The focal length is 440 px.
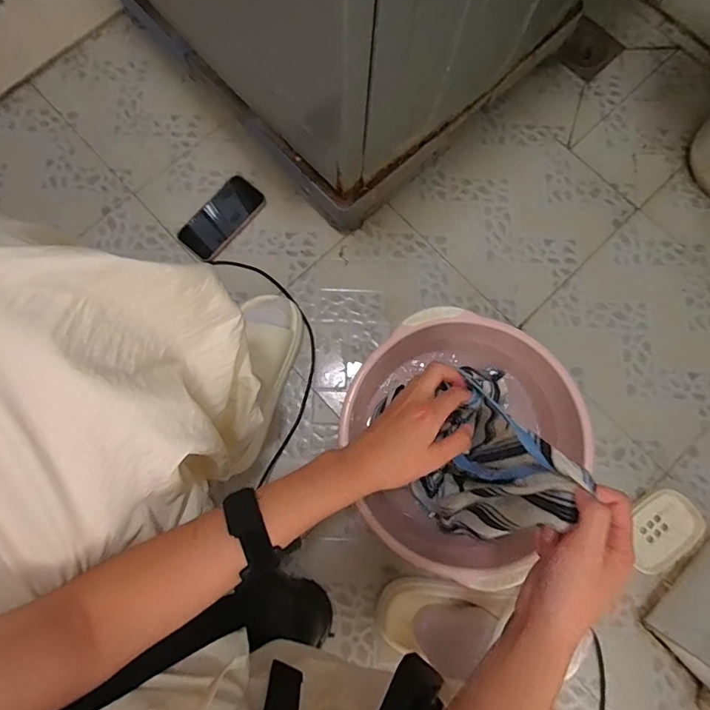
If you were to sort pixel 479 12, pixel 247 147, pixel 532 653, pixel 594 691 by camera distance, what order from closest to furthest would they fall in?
pixel 532 653 < pixel 479 12 < pixel 594 691 < pixel 247 147

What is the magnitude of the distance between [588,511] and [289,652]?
329mm

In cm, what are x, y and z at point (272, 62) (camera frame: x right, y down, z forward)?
(-11.4, -40.5, 59.2)

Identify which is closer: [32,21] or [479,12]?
[479,12]

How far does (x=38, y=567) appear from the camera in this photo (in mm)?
291

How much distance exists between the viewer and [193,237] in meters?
0.71

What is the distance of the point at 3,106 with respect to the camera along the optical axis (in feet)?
2.38

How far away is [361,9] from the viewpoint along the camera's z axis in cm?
33.7

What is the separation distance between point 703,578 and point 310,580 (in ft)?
1.71

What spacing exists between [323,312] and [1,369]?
495 mm

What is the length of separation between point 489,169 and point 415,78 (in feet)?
0.98

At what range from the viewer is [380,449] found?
1.261 feet

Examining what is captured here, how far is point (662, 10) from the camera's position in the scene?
2.516 ft

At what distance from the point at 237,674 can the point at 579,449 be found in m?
0.43

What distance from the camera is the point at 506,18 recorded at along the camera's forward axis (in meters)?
0.51

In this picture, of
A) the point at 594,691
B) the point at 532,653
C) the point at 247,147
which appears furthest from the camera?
the point at 247,147

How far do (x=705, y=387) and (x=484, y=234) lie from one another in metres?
0.41

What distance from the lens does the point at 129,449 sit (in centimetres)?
31.1

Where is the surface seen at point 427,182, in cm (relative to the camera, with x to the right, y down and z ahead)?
(12.3, -29.3, 73.3)

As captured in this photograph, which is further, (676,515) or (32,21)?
(32,21)

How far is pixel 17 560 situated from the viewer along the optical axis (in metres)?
0.28

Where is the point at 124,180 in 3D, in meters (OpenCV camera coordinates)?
(-0.381, -0.289, 0.715)

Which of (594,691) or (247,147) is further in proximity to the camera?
(247,147)
